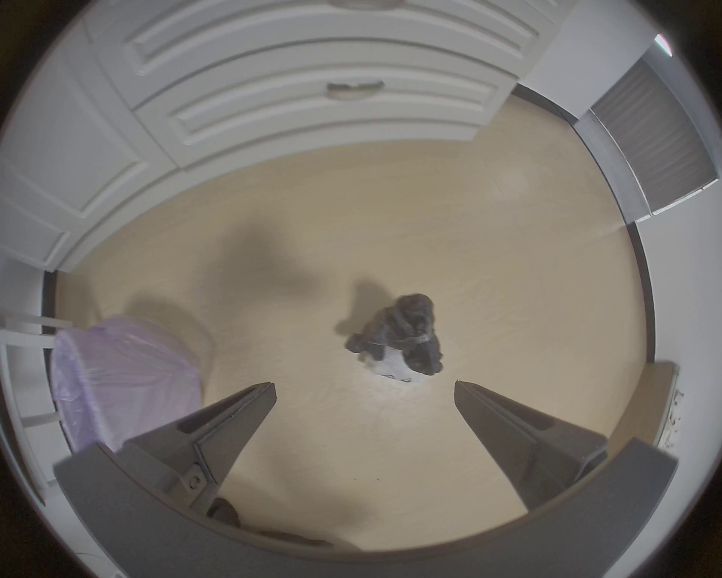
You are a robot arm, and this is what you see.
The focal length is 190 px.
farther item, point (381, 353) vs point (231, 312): point (231, 312)
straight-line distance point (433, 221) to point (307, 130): 13.8 inches
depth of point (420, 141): 18.0 inches
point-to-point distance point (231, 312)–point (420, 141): 25.0 inches
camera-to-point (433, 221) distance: 16.3 inches
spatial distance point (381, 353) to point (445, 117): 22.3 inches
